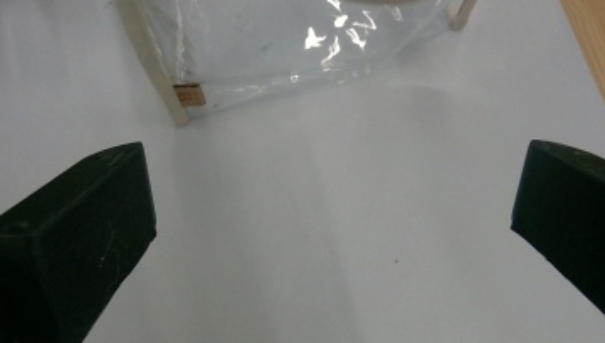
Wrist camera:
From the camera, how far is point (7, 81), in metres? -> 0.300 metres.
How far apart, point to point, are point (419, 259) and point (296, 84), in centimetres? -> 16.8 centimetres.
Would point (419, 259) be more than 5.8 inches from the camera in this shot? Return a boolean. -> True
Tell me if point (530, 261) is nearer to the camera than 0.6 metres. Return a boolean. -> True
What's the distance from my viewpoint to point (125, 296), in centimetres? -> 28.2 centimetres.
